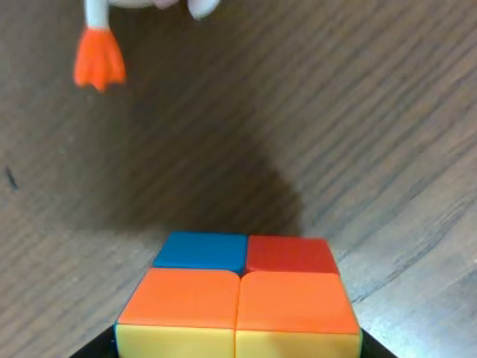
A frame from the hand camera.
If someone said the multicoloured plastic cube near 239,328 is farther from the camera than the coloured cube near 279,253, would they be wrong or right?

wrong

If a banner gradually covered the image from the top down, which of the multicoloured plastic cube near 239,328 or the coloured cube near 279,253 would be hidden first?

the coloured cube

